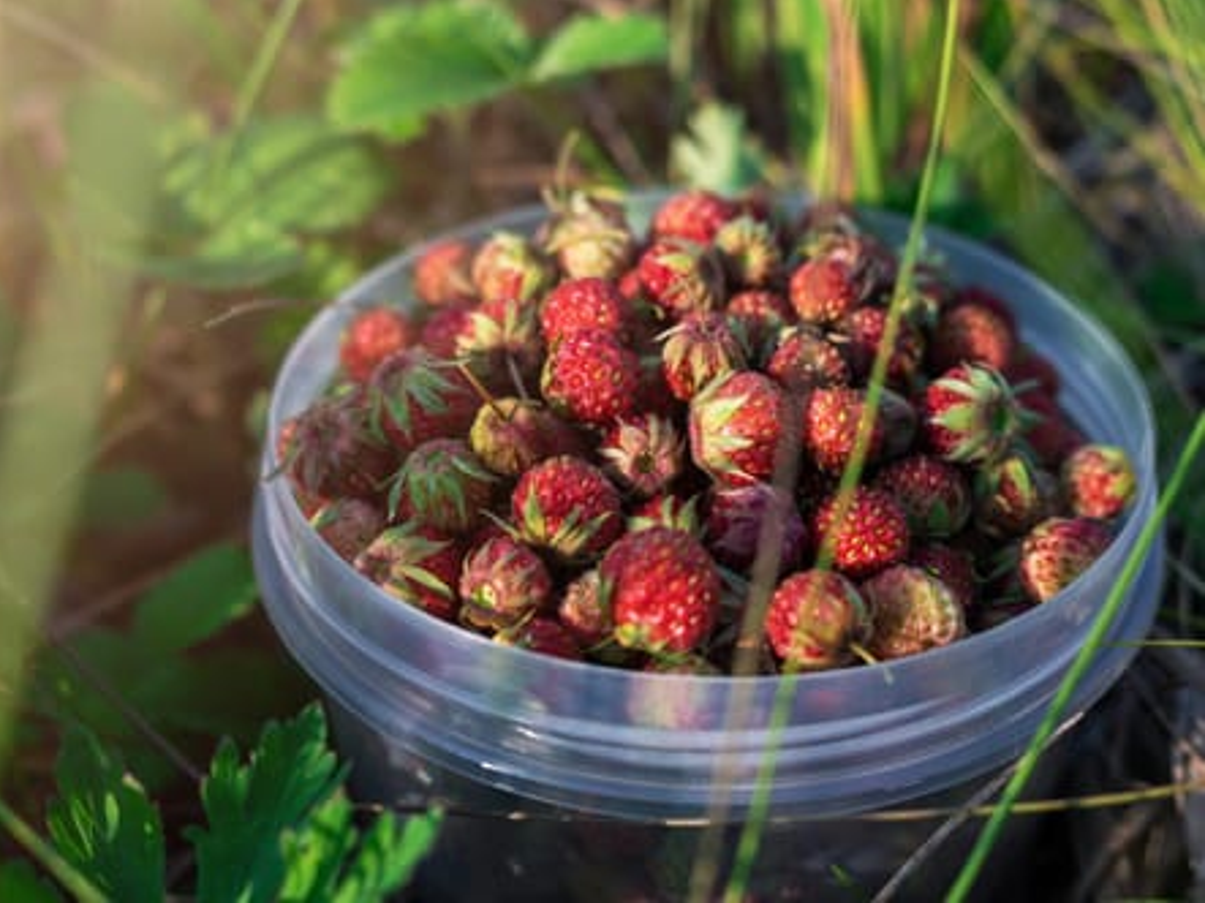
Which is farther from the spot the photo was taken from, the surface at (610, 169) or the wild strawberry @ (662, 591)? Tell me briefly.
Answer:
The surface at (610, 169) sits farther back.
how much deeper in the frame is the surface at (1179, 254) than the surface at (1124, 509)
In millimetres, please. Tell me briefly.
Answer:
By about 101 mm.
Distance of the strawberry cluster @ (703, 444) from the lens (millimetres)? Tell me briefly.
Answer:
It's about 289 mm away.
distance camera the surface at (523, 314)
In millimetres, please. Tell me briefly.
Answer:
It's about 310 mm away.
Can you estimate how far the wild strawberry @ (662, 591) is from the surface at (1124, 509) (millimetres)? Tell me briefly.
Answer:
~74 mm
Give an estimate of the distance between the surface at (523, 314) and the strawberry cluster @ (703, 444). In millimetres, please. Tell me briefly.
Answer:
Around 35 mm.
